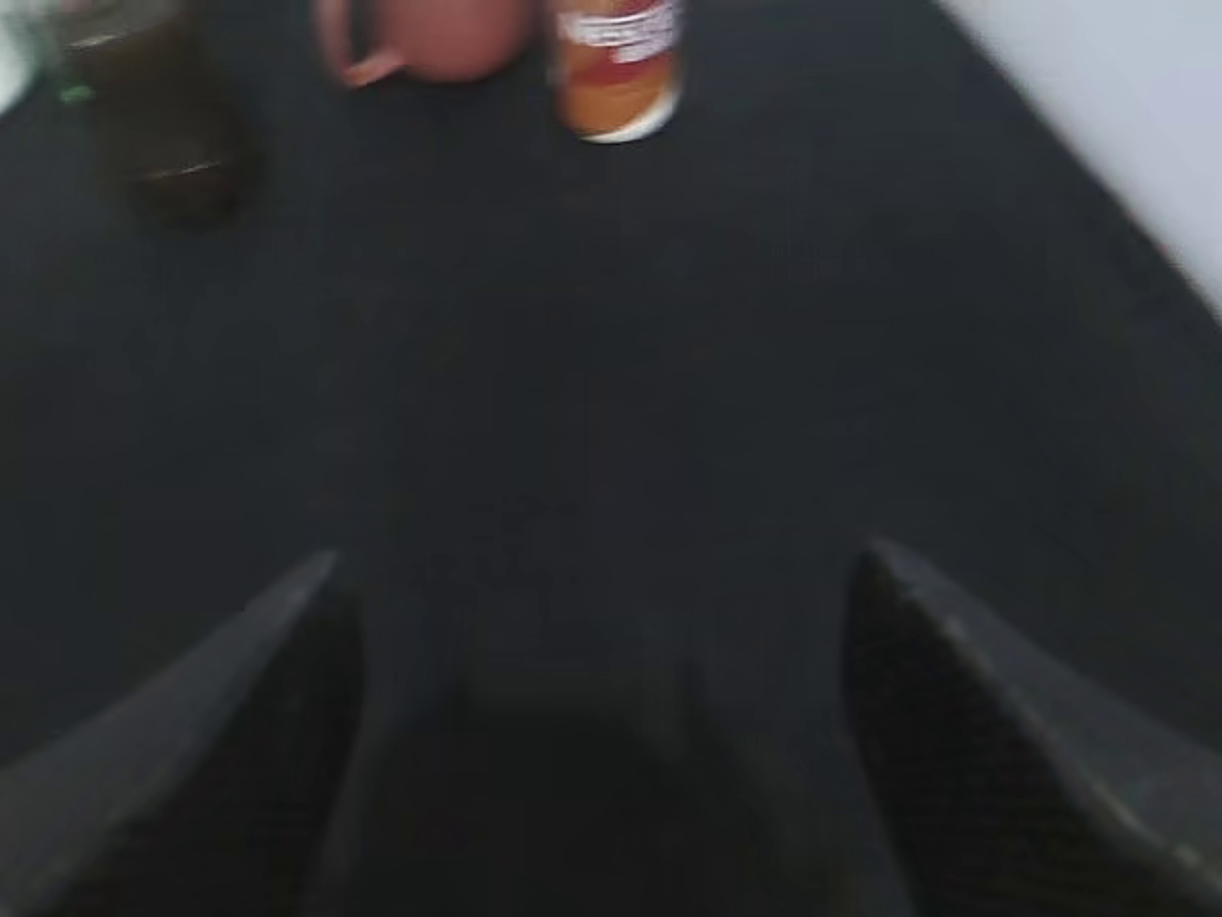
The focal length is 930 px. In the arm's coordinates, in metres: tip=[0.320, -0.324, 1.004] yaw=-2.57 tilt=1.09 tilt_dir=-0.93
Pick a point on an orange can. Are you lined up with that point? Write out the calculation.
Orange can: pixel (617, 65)
Going straight down, the gripper lands at: (671, 897)
Gap right in the picture ≈ -0.003 m
Gap up in the picture ≈ 0.309 m
Picture right, in the arm's axes = (cos(yaw), sin(yaw)) = (cos(-2.57), sin(-2.57)) = (-0.841, -0.541)
Picture up, in the arm's axes = (-sin(yaw), cos(yaw)) = (0.541, -0.841)
Move = gap right × picture right + gap up × picture up = -0.003 × (-0.841, -0.541) + 0.309 × (0.541, -0.841) = (0.170, -0.258) m
New position = tip + move = (0.320, -0.324) + (0.170, -0.258) = (0.490, -0.582) m
Length of the move = √(0.170² + (-0.258)²) = 0.309 m
Lined up (within 0.02 m)? 0.309 ≥ 0.02, so no
